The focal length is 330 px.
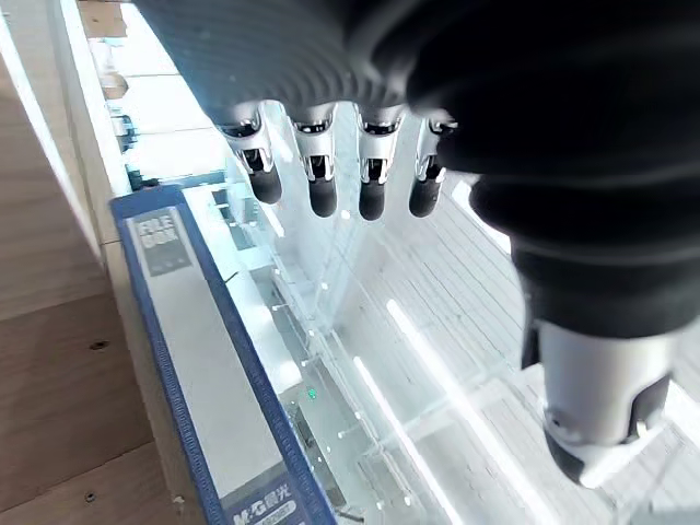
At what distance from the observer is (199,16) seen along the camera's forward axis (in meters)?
0.051

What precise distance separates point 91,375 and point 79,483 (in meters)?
0.126

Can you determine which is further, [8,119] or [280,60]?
[8,119]

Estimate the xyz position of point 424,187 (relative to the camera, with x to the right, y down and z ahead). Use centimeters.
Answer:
(3.3, -4.3, 16.8)

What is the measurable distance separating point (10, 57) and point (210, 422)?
0.189 m

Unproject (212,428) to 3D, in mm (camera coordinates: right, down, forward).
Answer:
(-78, 83, 177)

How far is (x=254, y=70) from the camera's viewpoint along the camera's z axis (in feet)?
0.216

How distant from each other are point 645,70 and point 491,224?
2.8cm

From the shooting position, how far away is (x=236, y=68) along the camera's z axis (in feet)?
0.214

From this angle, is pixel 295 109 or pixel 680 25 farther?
pixel 295 109

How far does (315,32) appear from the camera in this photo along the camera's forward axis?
5.3 cm

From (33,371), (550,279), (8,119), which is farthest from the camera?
(33,371)

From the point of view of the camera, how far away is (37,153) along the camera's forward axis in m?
0.150

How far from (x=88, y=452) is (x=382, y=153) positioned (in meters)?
0.388

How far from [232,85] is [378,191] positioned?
0.118 meters

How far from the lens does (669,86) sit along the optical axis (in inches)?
1.38

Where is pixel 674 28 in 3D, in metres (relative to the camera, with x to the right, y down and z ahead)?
(0.032, -0.025, 0.033)

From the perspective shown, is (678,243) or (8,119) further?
(8,119)

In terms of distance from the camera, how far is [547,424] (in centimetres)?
6.9

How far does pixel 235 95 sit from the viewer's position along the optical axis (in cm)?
7.5

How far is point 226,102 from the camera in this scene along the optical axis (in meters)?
0.078

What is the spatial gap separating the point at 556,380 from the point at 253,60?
0.273 ft

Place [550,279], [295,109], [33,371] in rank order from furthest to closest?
[33,371] → [295,109] → [550,279]
